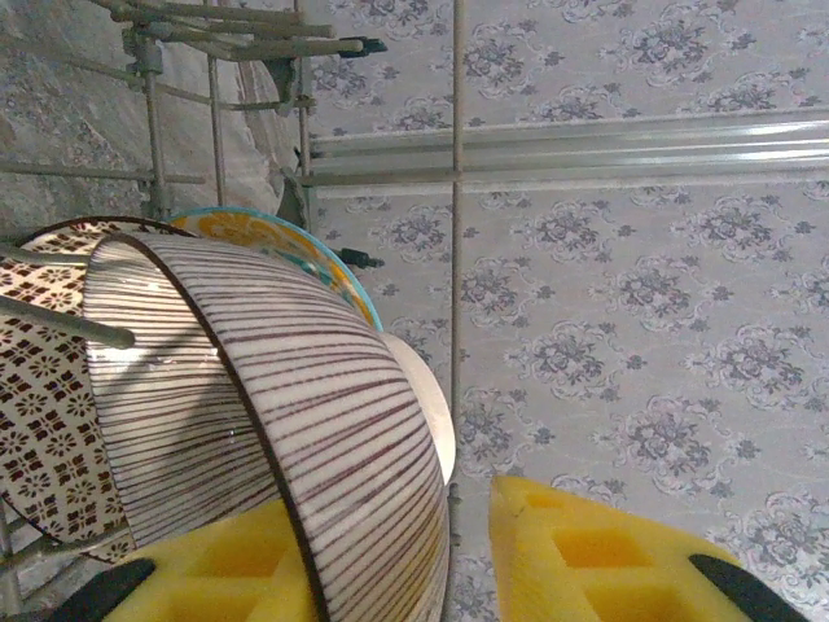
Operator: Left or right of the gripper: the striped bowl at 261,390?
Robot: Left.
